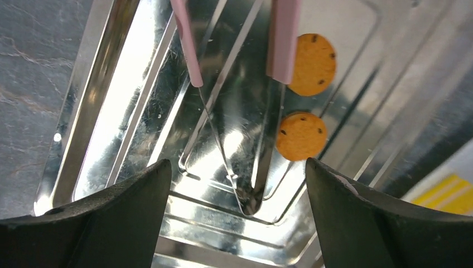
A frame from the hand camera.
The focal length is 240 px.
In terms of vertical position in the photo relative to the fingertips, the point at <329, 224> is further down.
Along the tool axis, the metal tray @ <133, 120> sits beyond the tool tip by 1.5 in.
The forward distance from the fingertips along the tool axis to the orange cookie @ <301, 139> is 1.6 in.
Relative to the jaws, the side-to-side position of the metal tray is 3.0 in left.
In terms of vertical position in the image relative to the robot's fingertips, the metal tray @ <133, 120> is further up.
